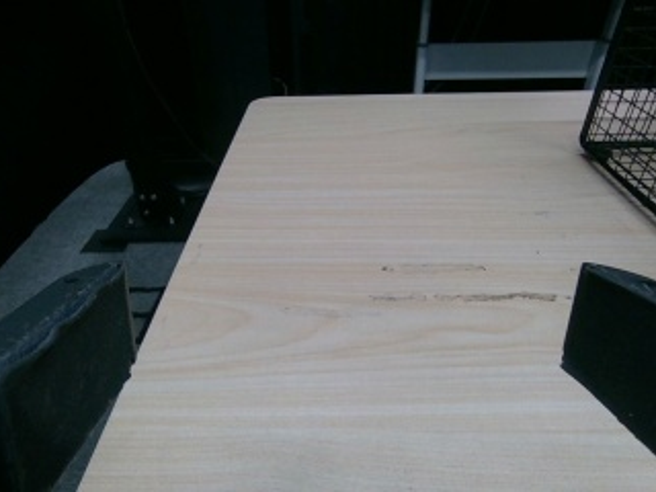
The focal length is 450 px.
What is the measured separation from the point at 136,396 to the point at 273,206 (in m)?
0.17

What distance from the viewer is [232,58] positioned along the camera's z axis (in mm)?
1437

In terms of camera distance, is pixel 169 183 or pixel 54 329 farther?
pixel 169 183

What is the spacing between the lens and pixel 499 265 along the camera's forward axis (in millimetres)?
258

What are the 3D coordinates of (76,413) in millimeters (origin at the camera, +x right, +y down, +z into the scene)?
(-39, 26, 67)

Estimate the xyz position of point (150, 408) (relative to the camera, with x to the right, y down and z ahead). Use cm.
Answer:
(-7.6, 7.0, 18.7)

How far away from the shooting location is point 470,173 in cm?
35.2

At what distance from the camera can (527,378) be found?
195 millimetres

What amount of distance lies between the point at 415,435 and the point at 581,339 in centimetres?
10.8

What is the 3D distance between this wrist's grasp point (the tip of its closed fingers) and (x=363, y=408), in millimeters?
93

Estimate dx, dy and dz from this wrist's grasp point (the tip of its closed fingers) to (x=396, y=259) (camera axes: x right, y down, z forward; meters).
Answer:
(0.035, 0.000, 0.151)

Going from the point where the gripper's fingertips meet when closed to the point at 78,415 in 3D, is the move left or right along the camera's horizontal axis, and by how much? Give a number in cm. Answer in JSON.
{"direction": "left", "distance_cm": 4.4}

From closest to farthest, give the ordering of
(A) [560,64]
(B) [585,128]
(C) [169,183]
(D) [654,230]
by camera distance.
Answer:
(D) [654,230], (B) [585,128], (C) [169,183], (A) [560,64]

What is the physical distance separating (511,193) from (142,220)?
142.4 centimetres

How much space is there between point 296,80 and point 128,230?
802 millimetres

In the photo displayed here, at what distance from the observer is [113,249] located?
1.45 m

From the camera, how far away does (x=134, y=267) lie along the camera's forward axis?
1357 mm

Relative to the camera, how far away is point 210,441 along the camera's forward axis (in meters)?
0.17

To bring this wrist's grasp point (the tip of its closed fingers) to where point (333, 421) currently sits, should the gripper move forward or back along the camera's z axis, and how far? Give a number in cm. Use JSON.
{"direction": "forward", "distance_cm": 6.6}

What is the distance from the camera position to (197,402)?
18.9cm

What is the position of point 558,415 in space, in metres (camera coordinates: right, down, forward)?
(0.092, 0.068, 0.180)

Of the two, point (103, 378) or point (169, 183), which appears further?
point (169, 183)

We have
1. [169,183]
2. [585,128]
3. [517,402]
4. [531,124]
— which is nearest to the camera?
[517,402]

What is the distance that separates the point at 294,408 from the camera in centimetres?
18.5

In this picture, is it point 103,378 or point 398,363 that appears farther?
point 398,363

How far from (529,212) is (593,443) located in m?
0.17

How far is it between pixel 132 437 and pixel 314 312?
0.10 meters
